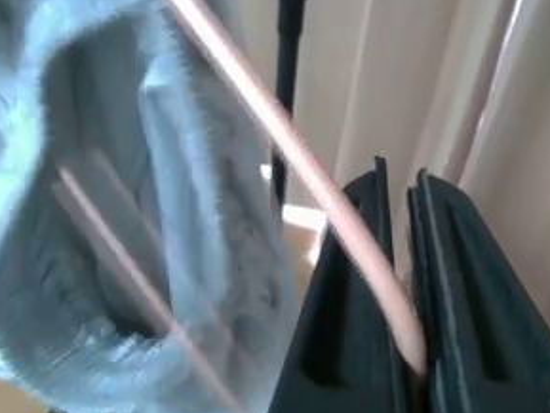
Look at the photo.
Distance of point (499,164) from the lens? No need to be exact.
It's roughly 87 centimetres from the lens.
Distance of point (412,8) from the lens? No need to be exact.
It's roughly 89 centimetres from the lens.
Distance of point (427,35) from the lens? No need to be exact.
It's roughly 91 centimetres from the lens.
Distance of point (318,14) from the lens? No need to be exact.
It's roughly 95 centimetres from the lens.
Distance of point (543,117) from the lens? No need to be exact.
It's roughly 78 centimetres from the lens.
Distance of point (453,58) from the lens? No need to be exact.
It's roughly 81 centimetres from the lens.
